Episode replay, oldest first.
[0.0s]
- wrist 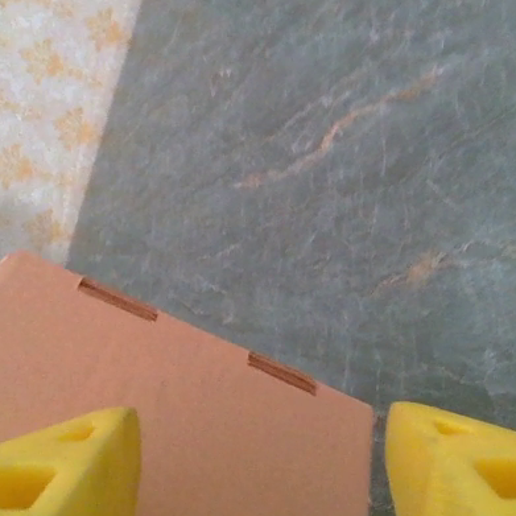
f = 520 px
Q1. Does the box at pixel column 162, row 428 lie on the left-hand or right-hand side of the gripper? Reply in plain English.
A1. My answer: left.

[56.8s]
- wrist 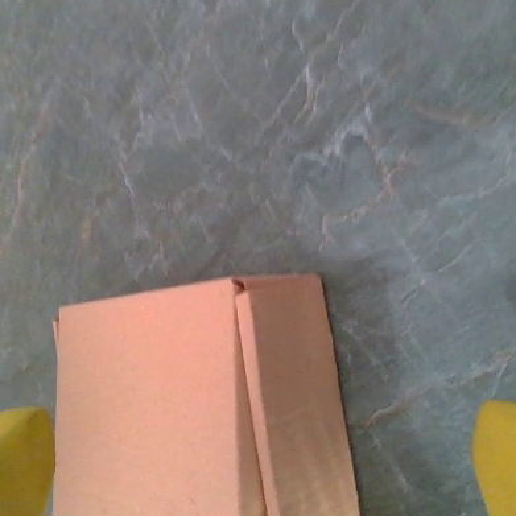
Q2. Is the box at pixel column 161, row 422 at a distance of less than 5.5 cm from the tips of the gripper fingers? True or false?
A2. false

